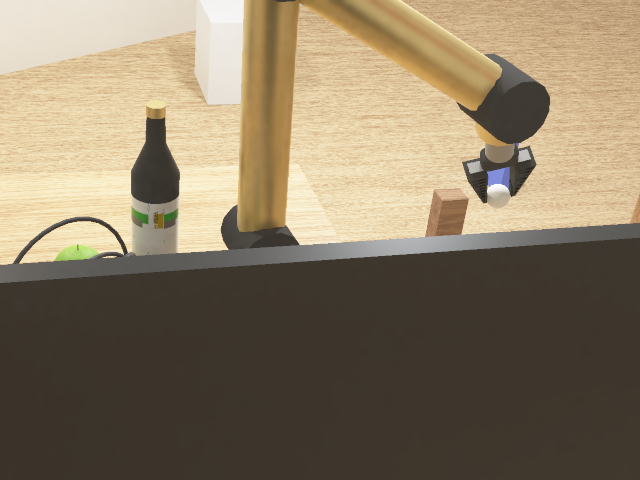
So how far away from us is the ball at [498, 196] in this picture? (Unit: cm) 157
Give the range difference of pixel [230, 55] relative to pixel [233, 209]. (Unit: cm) 242
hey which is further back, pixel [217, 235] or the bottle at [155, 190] pixel [217, 235]
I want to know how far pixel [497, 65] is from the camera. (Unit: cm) 132
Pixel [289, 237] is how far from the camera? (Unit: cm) 139
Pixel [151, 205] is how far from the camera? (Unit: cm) 143
